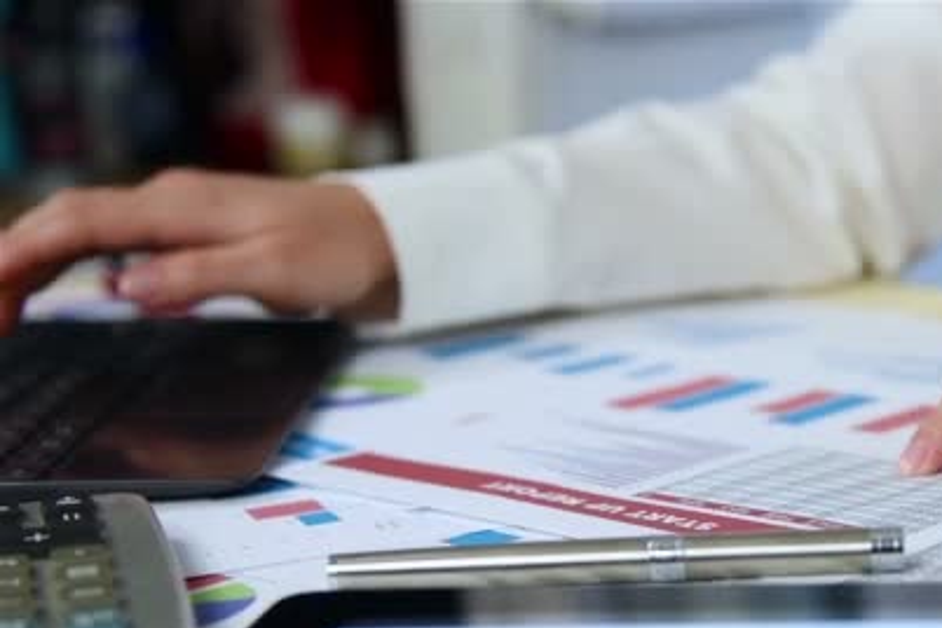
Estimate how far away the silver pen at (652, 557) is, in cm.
100.5
